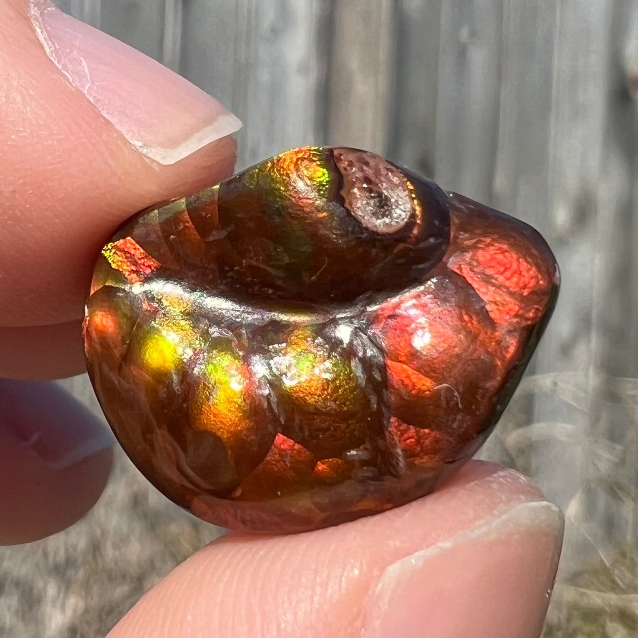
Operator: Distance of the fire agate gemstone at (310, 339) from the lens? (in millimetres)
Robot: Somewhere near 51 millimetres.
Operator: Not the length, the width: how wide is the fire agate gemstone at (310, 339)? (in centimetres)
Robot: It's about 2.3 centimetres across.
